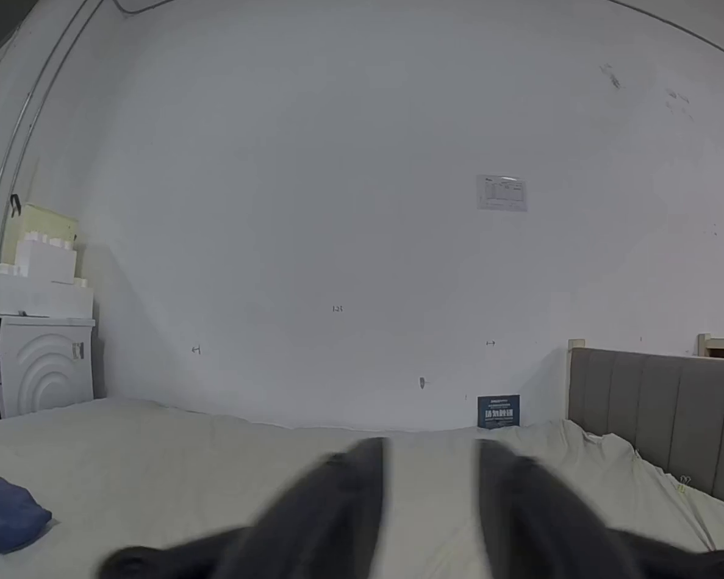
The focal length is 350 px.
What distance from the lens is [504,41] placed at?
1.441 m

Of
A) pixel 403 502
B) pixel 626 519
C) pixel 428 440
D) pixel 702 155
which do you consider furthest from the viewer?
pixel 702 155

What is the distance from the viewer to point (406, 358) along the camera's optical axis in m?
1.311

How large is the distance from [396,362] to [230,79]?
65.34 inches

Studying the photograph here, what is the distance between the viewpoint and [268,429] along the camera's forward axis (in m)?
1.170

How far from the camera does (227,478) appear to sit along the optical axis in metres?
0.736

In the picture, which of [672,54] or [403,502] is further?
[672,54]

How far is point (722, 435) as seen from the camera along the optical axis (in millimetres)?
354

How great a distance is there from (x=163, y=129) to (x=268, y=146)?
0.702 metres

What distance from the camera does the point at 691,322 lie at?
1.162 metres

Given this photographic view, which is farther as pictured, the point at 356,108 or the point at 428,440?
the point at 356,108

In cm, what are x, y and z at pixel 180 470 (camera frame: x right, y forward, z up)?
(-48.1, 74.0, -44.3)

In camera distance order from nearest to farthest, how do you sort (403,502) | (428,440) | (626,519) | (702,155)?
(626,519) < (403,502) < (428,440) < (702,155)

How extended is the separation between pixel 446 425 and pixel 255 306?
2.965 feet

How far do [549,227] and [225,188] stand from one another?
1.450 meters

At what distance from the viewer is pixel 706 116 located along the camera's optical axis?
4.107ft

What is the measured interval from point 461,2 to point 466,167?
1.155 m

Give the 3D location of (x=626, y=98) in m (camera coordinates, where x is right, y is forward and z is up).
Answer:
(1.402, 1.328, 1.095)

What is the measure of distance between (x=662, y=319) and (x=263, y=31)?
2610 mm

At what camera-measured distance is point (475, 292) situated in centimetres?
131.1

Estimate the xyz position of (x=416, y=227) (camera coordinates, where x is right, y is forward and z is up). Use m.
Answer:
(0.214, 1.369, 0.252)

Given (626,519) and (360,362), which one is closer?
(626,519)

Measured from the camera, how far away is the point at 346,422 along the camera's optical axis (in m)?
1.305
